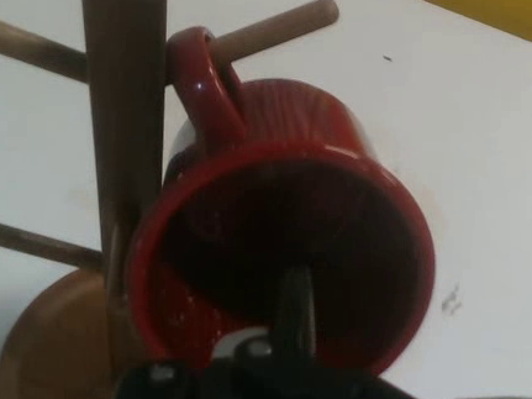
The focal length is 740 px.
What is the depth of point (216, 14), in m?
0.67
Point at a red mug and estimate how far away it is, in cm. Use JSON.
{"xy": [278, 187], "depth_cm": 30.8}
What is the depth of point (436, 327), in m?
0.52
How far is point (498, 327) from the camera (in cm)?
52.5
